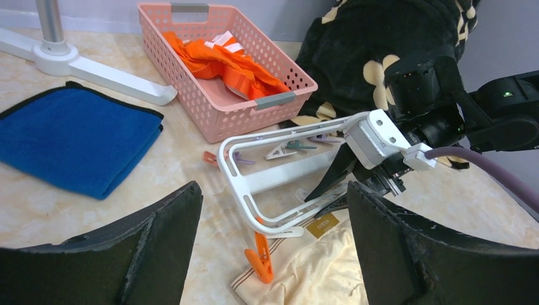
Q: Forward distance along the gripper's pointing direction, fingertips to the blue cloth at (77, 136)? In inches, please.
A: Around 6.1 in
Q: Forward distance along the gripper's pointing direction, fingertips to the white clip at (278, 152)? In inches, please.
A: Around 8.7 in
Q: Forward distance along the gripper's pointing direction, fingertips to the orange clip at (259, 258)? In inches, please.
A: Around 1.1 in
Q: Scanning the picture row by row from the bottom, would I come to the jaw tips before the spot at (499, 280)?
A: No
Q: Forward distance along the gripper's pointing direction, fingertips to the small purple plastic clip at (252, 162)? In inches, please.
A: Around 7.5 in
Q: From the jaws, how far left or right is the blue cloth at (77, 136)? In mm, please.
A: 249 mm to the left
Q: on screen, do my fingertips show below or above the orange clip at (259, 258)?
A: Above
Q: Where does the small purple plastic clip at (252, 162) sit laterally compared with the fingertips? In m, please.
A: 0.036 m to the left
